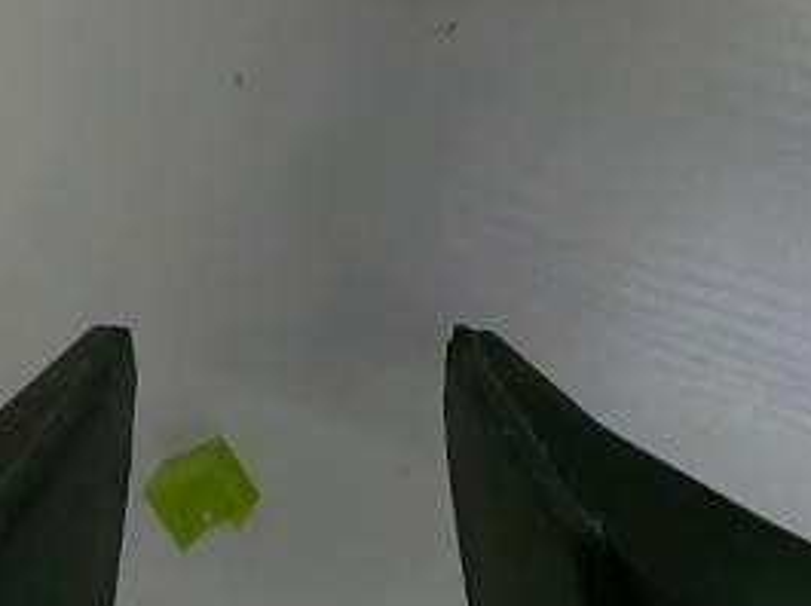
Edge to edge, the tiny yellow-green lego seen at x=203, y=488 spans 1.9 cm.
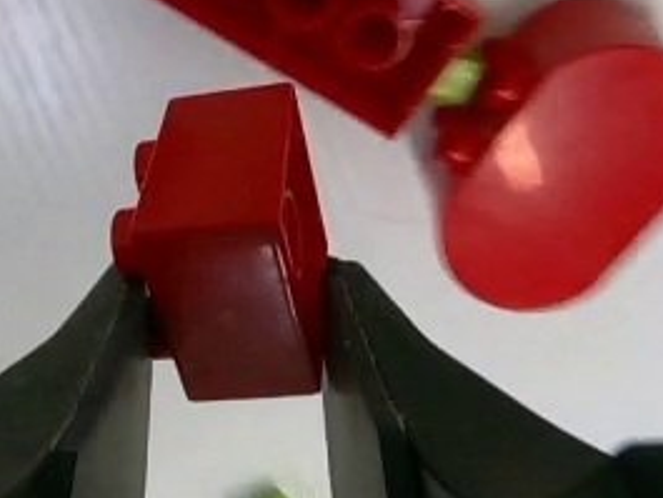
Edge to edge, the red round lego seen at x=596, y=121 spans 6.0 cm.
